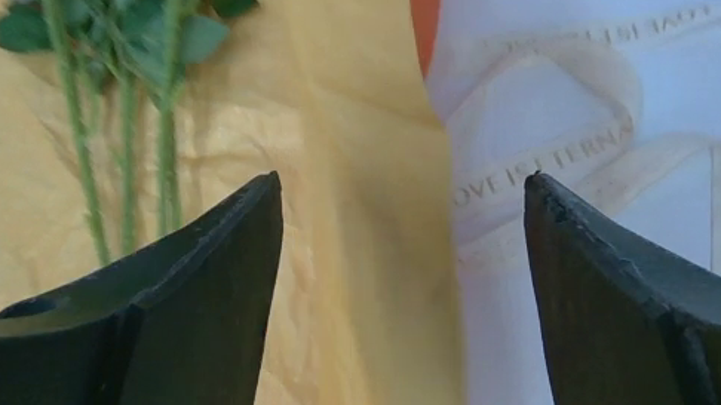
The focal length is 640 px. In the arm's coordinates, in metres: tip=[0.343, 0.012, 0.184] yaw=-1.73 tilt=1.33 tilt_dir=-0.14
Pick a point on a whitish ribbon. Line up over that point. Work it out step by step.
Whitish ribbon: pixel (608, 166)
Going straight down, the gripper lands at: (431, 303)
Offset right in the picture ≈ 0.092 m
Offset up in the picture ≈ 0.066 m
Picture right, in the arm's axes = (cos(yaw), sin(yaw)) = (cos(-1.73), sin(-1.73)) = (-0.159, -0.987)
Picture up, in the arm's axes = (-sin(yaw), cos(yaw)) = (0.987, -0.159)
Move = offset right × picture right + offset up × picture up = 0.092 × (-0.159, -0.987) + 0.066 × (0.987, -0.159) = (0.051, -0.101) m
Target = tip + move = (0.343, 0.012) + (0.051, -0.101) = (0.394, -0.089) m
Length of the move = √(0.051² + (-0.101)²) = 0.113 m
Already lined up (within 0.02 m)? 0.113 ≥ 0.02, so no
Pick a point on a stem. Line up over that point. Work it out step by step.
Stem: pixel (55, 15)
Going straight down, the gripper lands at: (431, 303)
Offset right in the picture ≈ -0.207 m
Offset up in the picture ≈ 0.154 m
Picture right, in the arm's axes = (cos(yaw), sin(yaw)) = (cos(-1.73), sin(-1.73)) = (-0.159, -0.987)
Picture up, in the arm's axes = (-sin(yaw), cos(yaw)) = (0.987, -0.159)
Move = offset right × picture right + offset up × picture up = -0.207 × (-0.159, -0.987) + 0.154 × (0.987, -0.159) = (0.185, 0.180) m
Target = tip + move = (0.343, 0.012) + (0.185, 0.180) = (0.528, 0.192) m
Length of the move = √(0.185² + 0.180²) = 0.258 m
Already lined up (within 0.02 m)? 0.258 ≥ 0.02, so no
